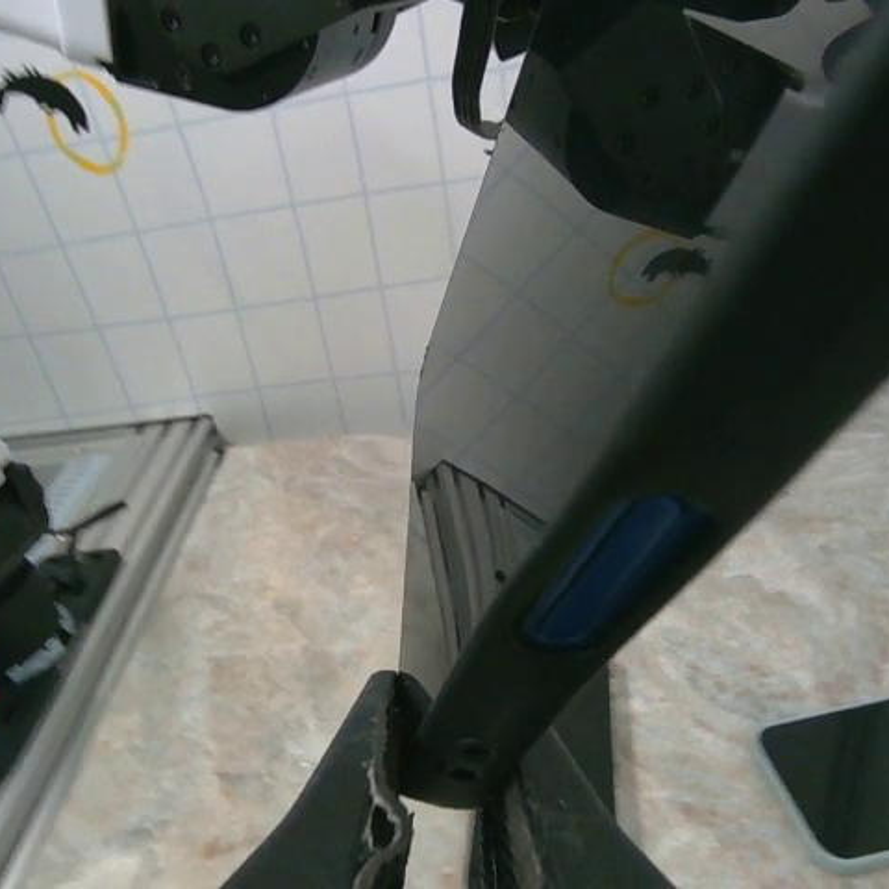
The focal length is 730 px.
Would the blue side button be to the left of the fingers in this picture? no
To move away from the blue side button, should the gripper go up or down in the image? down
